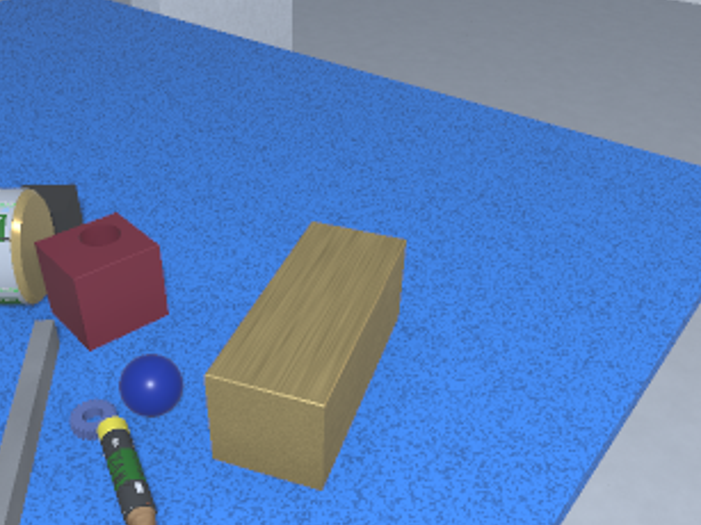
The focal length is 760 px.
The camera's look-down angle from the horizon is 34 deg.
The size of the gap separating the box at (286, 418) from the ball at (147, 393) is 34 mm.
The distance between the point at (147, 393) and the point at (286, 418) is 98 mm.
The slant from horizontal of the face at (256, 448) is 90 deg.
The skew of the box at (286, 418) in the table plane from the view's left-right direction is 73 deg.
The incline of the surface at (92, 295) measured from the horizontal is 90 deg.
